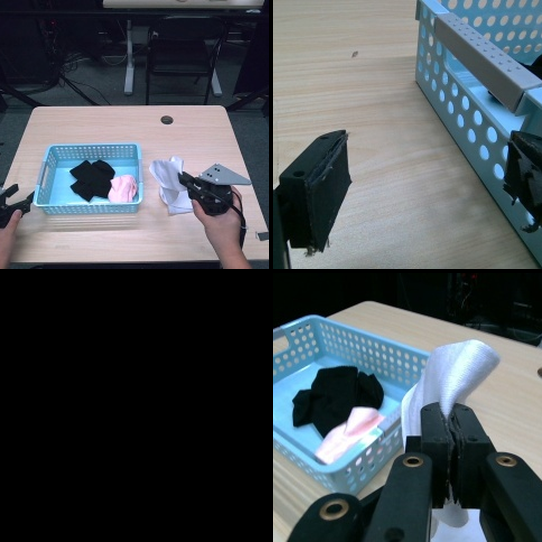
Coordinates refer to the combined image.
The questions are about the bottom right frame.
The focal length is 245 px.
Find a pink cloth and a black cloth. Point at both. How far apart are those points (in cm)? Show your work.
Pink cloth: at (347, 433), depth: about 30.9 cm
Black cloth: at (335, 396), depth: about 36.5 cm
Gap across the image: about 6.1 cm
Depth gap = 36.5 - 30.9 = 5.6 cm
Distance = sqrt(gap across the image^2 + depth gap^2) = sqrt(6.1^2 + 5.6^2) = 8.3 cm
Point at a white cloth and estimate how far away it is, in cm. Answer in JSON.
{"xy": [453, 375], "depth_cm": 11.4}
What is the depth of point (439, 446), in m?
0.077
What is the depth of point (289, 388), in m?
0.413
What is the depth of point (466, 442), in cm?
7.6
